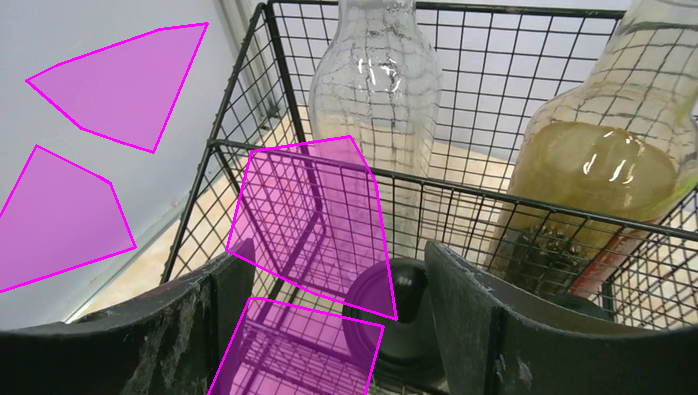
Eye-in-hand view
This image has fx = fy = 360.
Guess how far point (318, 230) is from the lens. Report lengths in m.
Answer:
0.383 meters
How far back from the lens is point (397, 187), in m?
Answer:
0.181 meters
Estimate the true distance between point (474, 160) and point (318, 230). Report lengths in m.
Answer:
0.203 meters
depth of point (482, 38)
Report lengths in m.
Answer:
0.347 meters
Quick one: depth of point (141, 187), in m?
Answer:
0.452 meters
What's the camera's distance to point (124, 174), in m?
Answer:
0.428 meters
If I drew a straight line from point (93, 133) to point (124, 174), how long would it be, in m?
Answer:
0.063 meters
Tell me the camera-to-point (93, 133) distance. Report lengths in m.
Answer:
0.381 meters
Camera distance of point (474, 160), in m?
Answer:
0.423 meters
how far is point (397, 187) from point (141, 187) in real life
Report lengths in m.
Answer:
0.398 meters
